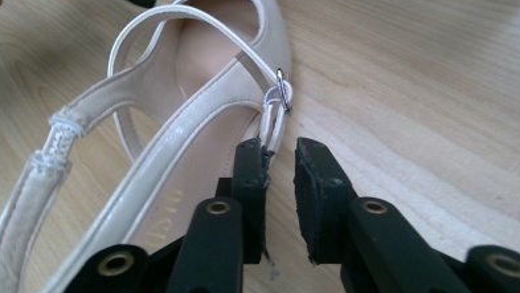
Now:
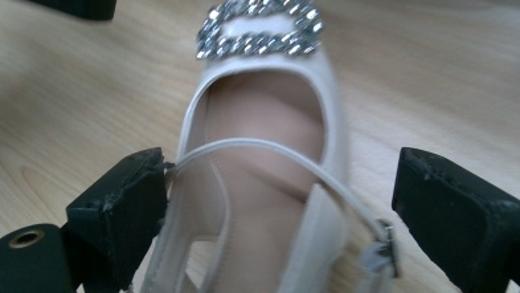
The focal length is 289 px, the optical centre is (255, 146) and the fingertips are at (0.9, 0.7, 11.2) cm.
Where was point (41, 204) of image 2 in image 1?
[47, 114]
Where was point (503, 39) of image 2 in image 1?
out of view
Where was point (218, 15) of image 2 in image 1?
out of view
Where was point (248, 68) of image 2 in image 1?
out of view
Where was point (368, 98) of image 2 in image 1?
[321, 40]
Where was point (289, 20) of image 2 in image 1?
out of view
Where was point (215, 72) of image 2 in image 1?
out of view
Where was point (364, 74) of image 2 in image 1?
[320, 21]
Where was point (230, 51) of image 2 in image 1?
out of view
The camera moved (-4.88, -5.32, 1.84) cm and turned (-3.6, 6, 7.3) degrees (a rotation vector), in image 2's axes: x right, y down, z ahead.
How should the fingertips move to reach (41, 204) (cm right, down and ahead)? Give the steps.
Match in image 1: (47, 114)
Lens distortion: small
Without the rotation = (47, 114) rotated by (3.6, -6, -7.3) degrees = (-8, 123)
Disparity in y = 123 - 204 = -81 px
Pixels from centre = 123 - 146 = -23 px
Depth = (focal length * move down - pixels from centre * move ahead) / disparity = (289 * (-5.32) - (-23) * 1.84) / (-81) = (-1537.48 - (-42.32)) / (-81) = -1495.16 / (-81) = 18.5 cm
Right of the camera ~ -13.9 cm
Down from the camera ~ 3.7 cm
Offset = (right, down, depth) - fingertips = (-13.9, 3.7, 18.5) - (0.9, 0.7, 11.2) = (-14.8, 3.0, 7.3) cm
If I closed now, would that point be between the fingertips? no
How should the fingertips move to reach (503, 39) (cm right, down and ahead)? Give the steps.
Match in image 1: out of view, so can't triangulate
Estimated depth ~ 14.8 cm
Right of the camera ~ 12.8 cm
Down from the camera ~ -5.6 cm
Offset = (right, down, depth) - fingertips = (12.8, -5.6, 14.8) - (0.9, 0.7, 11.2) = (11.9, -6.3, 3.6) cm
If I closed now, would that point be between the fingertips? no
